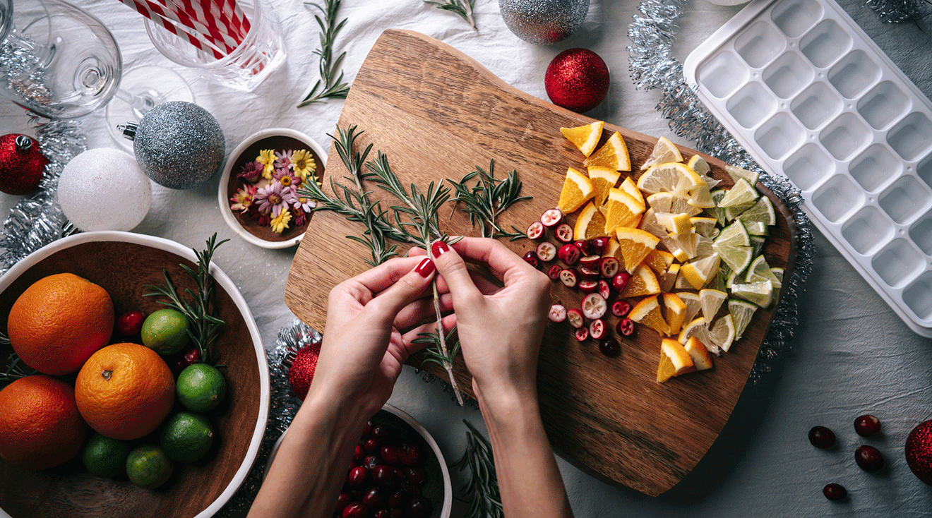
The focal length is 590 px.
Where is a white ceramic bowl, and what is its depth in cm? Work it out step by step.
Pixel: (233, 185)
Edges: (249, 241), (279, 128)
Apparent size = √((279 − 249)² + (241 − 128)²) = 117 px
Actual size ≈ 9.8 cm
Depth = focal length × actual size / apparent size = 590 × 9.8 / 117 = 49.4 cm
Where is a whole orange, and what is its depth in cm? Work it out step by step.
Pixel: (60, 322)
Edges: (16, 351), (107, 293)
Apparent size = √((107 − 16)² + (351 − 293)²) = 108 px
Actual size ≈ 7.6 cm
Depth = focal length × actual size / apparent size = 590 × 7.6 / 108 = 41.5 cm
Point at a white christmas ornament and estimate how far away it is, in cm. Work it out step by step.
Pixel: (104, 190)
Edges: (58, 183), (151, 197)
Apparent size = √((151 − 58)² + (197 − 183)²) = 94 px
Actual size ≈ 7.2 cm
Depth = focal length × actual size / apparent size = 590 × 7.2 / 94 = 45.2 cm
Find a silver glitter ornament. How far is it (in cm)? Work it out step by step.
Pixel: (177, 145)
Edges: (121, 127), (223, 159)
Apparent size = √((223 − 121)² + (159 − 127)²) = 107 px
Actual size ≈ 8.2 cm
Depth = focal length × actual size / apparent size = 590 × 8.2 / 107 = 45.2 cm
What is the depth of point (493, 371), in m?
0.376
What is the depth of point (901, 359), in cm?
47.6
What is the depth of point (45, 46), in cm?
46.1
